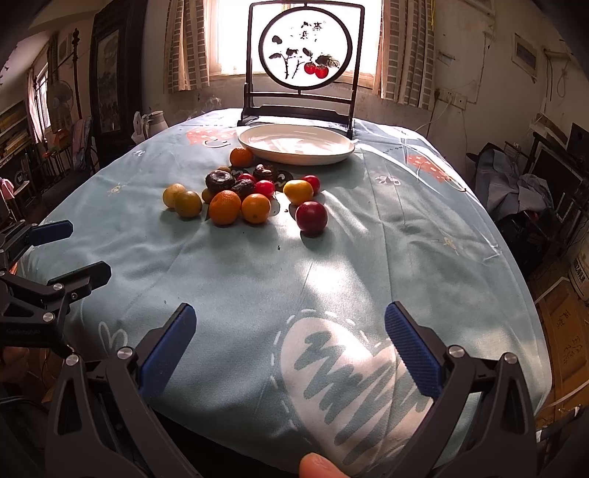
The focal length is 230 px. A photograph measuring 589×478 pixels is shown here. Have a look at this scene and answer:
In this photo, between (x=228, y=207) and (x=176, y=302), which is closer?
(x=176, y=302)

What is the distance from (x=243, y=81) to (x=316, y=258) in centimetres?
135.6

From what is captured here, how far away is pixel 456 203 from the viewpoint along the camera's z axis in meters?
0.35

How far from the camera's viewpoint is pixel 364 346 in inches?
6.45

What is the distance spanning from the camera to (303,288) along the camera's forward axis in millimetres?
209

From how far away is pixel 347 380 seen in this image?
0.14m

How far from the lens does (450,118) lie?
0.95 meters

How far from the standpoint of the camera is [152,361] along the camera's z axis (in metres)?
0.06

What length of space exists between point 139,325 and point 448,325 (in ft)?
0.96

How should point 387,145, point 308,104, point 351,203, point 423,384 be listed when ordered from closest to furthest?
1. point 423,384
2. point 351,203
3. point 387,145
4. point 308,104

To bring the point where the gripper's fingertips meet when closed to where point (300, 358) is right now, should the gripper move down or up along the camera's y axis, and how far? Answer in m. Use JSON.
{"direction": "down", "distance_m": 0.050}

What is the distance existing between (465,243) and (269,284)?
29.6cm

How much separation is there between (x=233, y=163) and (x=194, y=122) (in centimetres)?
44.6

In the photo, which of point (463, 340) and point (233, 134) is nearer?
point (463, 340)

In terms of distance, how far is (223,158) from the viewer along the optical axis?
0.45 metres

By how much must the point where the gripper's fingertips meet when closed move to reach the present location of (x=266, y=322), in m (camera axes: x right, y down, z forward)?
(-0.022, 0.032, 0.047)

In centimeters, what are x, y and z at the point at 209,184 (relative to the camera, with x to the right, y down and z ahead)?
(-11.6, -7.8, 29.9)

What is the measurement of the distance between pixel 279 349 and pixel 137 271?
0.18 m

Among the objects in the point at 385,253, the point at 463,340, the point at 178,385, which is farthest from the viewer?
the point at 385,253

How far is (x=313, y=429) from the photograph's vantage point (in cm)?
11.2

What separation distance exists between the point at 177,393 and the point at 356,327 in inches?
6.12

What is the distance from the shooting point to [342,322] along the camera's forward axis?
7.17 inches

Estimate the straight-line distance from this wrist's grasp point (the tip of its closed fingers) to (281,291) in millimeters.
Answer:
80

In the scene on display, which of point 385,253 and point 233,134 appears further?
point 233,134

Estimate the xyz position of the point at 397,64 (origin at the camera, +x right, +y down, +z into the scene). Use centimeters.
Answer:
(49.9, -83.0, 74.5)

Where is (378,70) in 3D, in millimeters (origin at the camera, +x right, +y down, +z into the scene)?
(437, -860, 845)

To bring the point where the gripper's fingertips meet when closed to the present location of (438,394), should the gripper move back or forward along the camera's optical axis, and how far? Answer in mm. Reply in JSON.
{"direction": "back", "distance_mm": 77}
